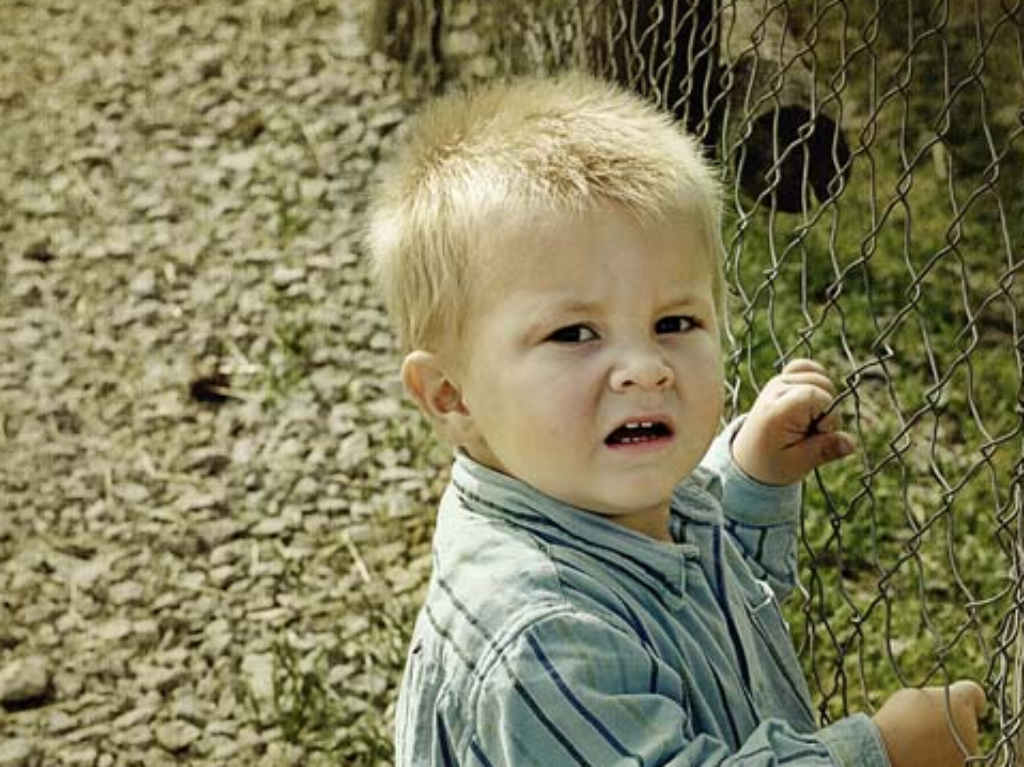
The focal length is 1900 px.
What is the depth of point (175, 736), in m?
3.391
